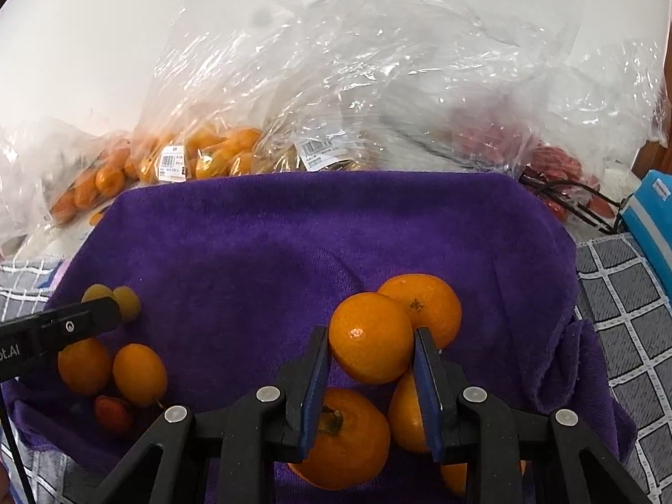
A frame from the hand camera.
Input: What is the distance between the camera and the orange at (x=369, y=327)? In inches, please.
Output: 4.1in
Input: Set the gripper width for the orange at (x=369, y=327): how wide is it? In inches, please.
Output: 1.2in
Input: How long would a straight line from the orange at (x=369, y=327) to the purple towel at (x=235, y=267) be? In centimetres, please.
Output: 12.4cm
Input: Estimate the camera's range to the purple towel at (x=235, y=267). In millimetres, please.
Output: 189mm
